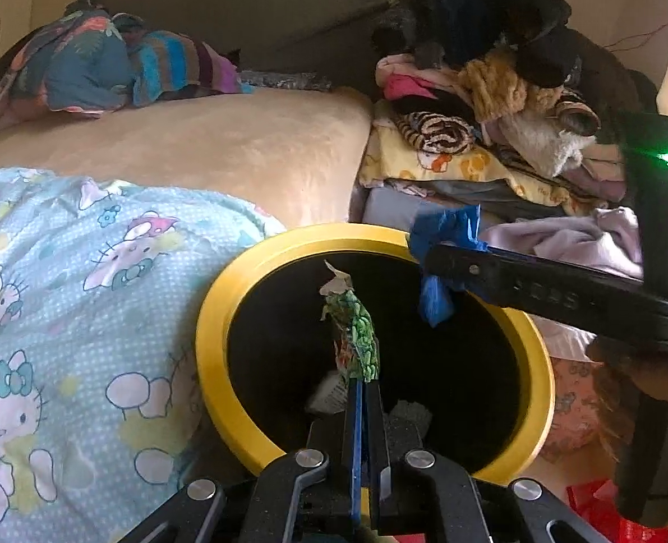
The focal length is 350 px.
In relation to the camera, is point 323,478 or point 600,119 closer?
point 323,478

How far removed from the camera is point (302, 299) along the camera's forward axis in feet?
1.068

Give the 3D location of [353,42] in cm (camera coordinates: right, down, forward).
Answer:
(5.7, -96.4, 121.3)

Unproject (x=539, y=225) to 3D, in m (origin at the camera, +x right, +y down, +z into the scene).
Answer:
(0.454, -0.112, 0.667)

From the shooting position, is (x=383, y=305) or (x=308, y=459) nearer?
(x=308, y=459)

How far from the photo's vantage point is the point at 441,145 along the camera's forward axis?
2.820ft

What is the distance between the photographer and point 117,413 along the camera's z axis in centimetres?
17.2

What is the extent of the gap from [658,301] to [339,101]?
110.5 cm

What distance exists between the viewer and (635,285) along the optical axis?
0.340 ft

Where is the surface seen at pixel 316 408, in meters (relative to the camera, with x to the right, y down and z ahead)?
(-0.022, 0.161, 0.384)

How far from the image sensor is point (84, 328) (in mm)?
211

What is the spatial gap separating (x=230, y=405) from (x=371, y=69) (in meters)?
1.448

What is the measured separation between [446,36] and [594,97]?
1.458 ft

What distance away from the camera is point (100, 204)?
0.326m

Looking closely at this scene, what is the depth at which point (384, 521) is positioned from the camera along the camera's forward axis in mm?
59

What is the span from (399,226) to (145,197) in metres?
0.724

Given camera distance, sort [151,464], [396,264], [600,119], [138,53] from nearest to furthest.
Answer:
[151,464]
[396,264]
[600,119]
[138,53]

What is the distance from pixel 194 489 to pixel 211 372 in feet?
0.434

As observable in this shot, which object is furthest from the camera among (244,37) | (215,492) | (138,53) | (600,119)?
(244,37)

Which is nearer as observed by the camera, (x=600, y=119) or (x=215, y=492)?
(x=215, y=492)

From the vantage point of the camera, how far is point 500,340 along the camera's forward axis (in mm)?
281

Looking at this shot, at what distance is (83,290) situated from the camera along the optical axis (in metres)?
0.244

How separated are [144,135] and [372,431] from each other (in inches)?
30.44
